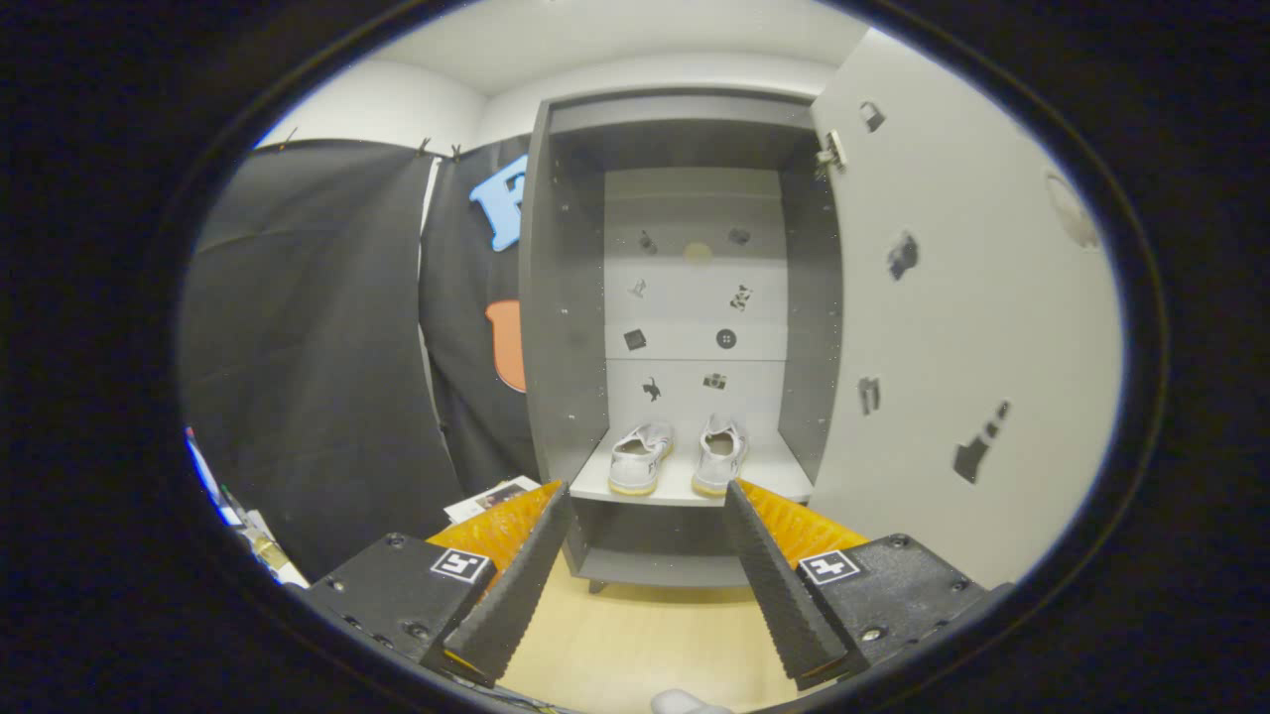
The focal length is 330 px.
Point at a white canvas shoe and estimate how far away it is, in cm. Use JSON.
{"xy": [646, 444], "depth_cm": 46.0}
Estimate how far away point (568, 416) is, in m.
0.443
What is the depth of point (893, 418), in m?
0.217
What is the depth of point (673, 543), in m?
0.511
